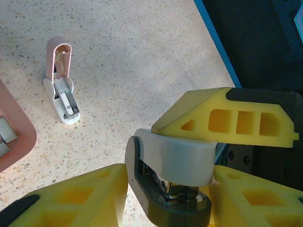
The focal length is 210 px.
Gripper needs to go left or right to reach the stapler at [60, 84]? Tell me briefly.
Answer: Left for the stapler at [60, 84].
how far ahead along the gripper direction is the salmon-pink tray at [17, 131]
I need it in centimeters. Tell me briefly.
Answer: 12.0cm more.
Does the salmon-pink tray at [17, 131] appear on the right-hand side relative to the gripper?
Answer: No.
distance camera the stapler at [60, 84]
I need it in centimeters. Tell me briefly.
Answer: Around 25.6cm.
